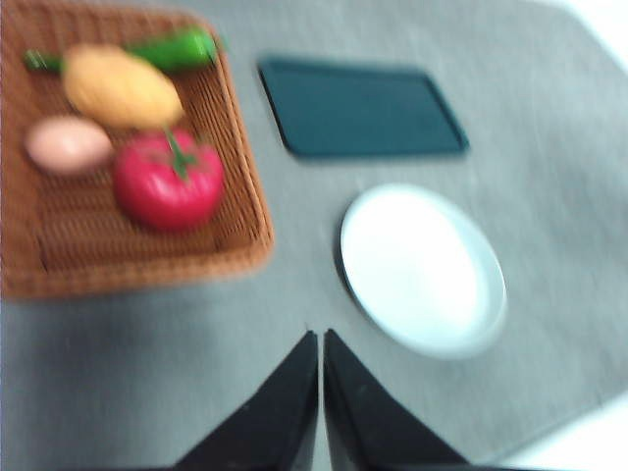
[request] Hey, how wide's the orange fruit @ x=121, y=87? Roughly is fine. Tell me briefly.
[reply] Something like 6cm.
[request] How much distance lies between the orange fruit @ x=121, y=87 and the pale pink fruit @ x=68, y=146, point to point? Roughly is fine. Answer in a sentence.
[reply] My estimate is 6cm.
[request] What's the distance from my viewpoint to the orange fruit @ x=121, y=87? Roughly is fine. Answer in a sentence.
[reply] It's 37cm away.
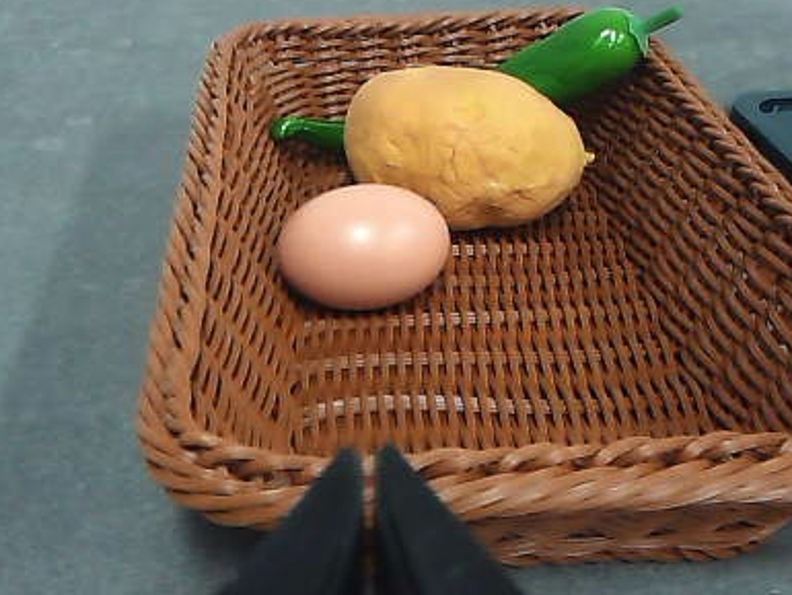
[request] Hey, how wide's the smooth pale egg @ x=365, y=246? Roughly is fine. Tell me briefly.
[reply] Something like 6cm.
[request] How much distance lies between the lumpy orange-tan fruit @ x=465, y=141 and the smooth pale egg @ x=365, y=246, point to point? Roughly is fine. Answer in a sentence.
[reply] My estimate is 6cm.
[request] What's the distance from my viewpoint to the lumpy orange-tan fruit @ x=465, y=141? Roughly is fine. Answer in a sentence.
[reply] It's 34cm away.
